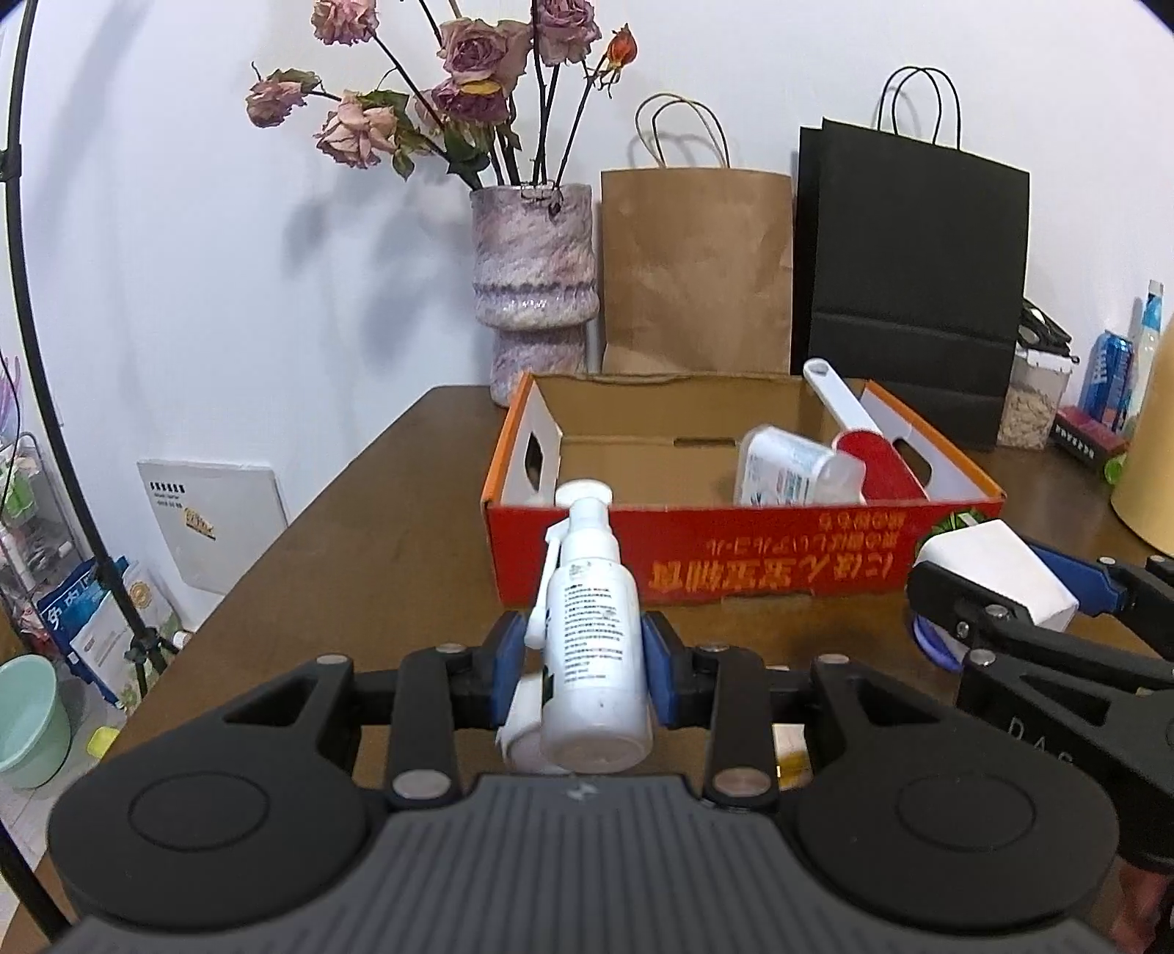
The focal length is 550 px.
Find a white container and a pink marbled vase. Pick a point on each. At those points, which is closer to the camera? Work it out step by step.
White container: pixel (784, 468), depth ≈ 34.5 cm
Pink marbled vase: pixel (536, 293), depth ≈ 50.7 cm
Comparison: 34.5 < 50.7
Closer: white container
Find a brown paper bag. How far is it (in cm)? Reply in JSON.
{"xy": [695, 243], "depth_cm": 51.8}
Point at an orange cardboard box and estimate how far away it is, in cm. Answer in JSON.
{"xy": [658, 439], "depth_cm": 50.6}
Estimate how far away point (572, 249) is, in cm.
50.2
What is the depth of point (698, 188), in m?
0.495
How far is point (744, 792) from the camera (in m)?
0.057
